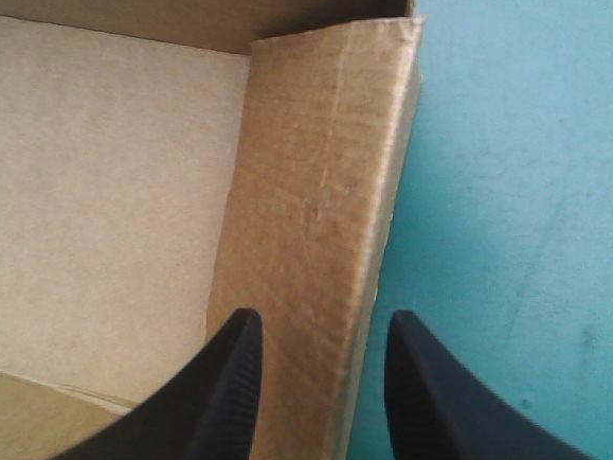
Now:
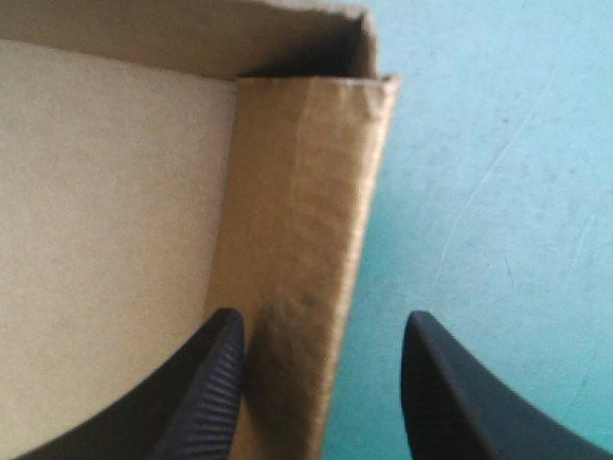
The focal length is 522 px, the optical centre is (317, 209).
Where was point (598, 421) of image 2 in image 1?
hidden
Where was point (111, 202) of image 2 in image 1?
[56, 301]
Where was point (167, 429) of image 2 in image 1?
on the gripper
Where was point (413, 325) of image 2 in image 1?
on the gripper
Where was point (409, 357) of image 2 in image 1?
on the gripper
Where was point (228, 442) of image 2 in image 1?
on the gripper
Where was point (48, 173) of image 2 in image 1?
[14, 284]
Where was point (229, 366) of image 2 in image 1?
on the gripper
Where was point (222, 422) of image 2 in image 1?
on the gripper
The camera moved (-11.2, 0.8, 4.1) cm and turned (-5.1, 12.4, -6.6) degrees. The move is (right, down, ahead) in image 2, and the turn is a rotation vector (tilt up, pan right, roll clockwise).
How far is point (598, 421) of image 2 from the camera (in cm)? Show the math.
In image 1: hidden, so can't triangulate
Depth by eye: about 20.8 cm
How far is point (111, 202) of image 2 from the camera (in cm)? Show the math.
In image 1: (56, 301)
Lens distortion: small
Corrected for the turn = (56, 301) rotated by (5.1, -12.4, 6.6) degrees = (-109, 222)
Shift in x = -109 - 111 = -220 px
Pixels from centre = -109 - 317 = -426 px
Depth = (focal length * move right - pixels from centre * move ahead) / shift = (522 * (-11.2) - (-426) * 4.1) / (-220) = (-5846.4 - (-1746.6)) / (-220) = -4099.8 / (-220) = 18.6 cm
